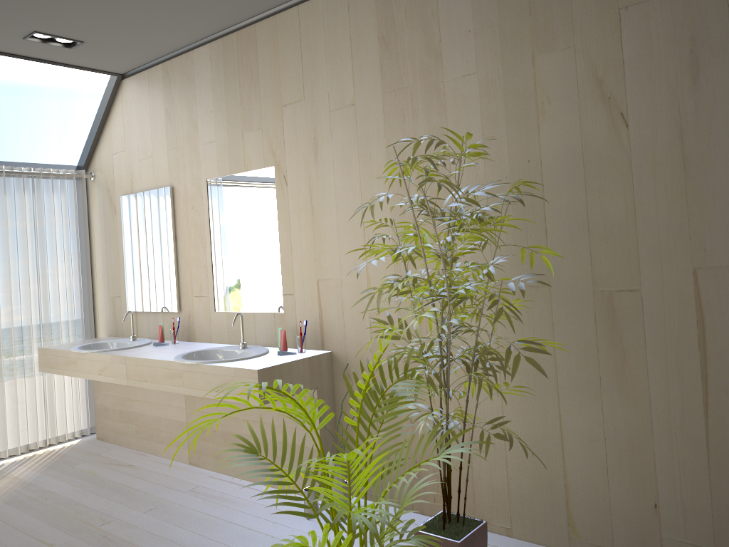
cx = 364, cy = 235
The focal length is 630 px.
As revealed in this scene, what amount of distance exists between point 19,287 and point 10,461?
4.02ft

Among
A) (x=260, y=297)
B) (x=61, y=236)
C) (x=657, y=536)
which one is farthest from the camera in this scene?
(x=61, y=236)

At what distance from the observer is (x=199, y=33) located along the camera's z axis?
3981mm

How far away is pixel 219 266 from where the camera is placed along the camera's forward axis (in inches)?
160

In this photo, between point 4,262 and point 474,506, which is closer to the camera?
point 474,506

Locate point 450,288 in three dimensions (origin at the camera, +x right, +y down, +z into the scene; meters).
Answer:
(0.30, 0.19, 2.21)

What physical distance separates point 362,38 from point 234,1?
2.69 feet

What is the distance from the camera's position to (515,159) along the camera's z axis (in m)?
2.74

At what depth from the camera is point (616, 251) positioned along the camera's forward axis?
2.48m

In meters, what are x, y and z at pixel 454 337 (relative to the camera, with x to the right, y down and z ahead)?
(0.33, 0.37, 2.30)

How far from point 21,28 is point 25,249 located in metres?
1.67

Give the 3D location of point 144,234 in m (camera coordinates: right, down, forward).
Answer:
(-1.60, -0.01, 4.57)

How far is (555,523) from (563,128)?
5.45 ft

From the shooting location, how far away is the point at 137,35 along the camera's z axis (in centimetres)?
396

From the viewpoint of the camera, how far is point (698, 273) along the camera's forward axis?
2.30 meters

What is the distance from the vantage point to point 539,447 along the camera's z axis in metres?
2.70

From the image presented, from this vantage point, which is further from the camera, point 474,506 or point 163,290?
point 163,290

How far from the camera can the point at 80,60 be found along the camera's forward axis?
14.3ft

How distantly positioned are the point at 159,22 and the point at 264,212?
4.24 feet

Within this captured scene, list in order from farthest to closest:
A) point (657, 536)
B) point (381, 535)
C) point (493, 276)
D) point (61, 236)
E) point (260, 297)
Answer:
point (61, 236), point (260, 297), point (657, 536), point (493, 276), point (381, 535)

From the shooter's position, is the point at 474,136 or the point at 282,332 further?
the point at 282,332

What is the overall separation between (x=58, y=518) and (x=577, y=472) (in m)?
2.69

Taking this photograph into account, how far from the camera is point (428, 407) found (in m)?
2.44
